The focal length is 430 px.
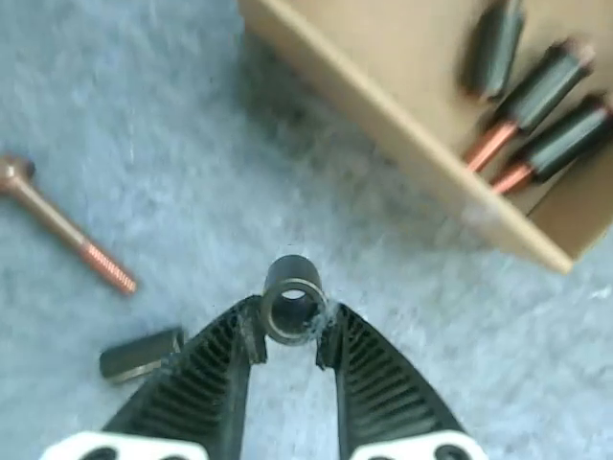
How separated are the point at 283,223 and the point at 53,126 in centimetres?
10.4

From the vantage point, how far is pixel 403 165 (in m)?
0.186

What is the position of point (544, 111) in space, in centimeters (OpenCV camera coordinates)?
(9.2, -4.8, 17.7)

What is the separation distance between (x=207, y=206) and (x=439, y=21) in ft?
0.413

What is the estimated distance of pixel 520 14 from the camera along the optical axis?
0.179 metres

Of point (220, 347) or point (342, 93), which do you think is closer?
point (220, 347)

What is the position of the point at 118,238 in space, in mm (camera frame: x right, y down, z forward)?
(-86, 3, 188)

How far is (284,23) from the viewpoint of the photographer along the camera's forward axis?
0.459ft

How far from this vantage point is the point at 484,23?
18.3 cm

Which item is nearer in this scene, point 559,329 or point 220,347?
point 220,347

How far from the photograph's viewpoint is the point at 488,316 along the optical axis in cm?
20.1

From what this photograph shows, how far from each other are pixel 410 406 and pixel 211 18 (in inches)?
6.58

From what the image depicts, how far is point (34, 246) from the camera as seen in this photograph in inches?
7.33

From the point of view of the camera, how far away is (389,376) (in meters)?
0.095

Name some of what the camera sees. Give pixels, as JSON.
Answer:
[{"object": "black sleeve", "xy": [293, 297]}]

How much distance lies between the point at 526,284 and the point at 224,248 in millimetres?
139

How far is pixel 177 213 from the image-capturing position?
18.8 cm
